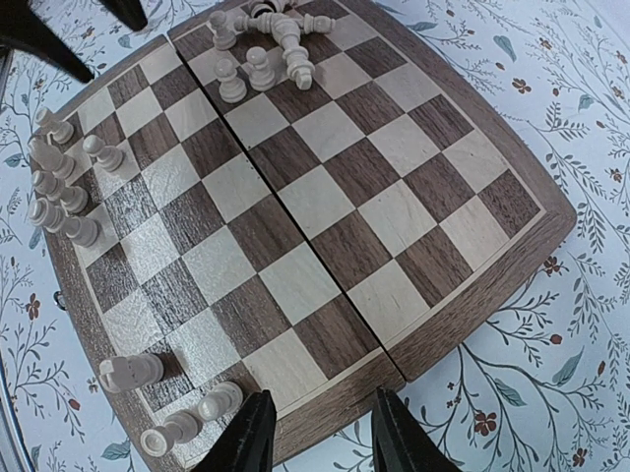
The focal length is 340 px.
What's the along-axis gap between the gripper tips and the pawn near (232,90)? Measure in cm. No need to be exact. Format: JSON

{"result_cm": 14}

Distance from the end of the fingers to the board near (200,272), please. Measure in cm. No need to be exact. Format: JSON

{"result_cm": 10}

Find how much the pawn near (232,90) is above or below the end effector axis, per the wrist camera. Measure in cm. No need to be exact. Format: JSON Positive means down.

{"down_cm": -9}

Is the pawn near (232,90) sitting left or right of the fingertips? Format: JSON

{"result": "left"}

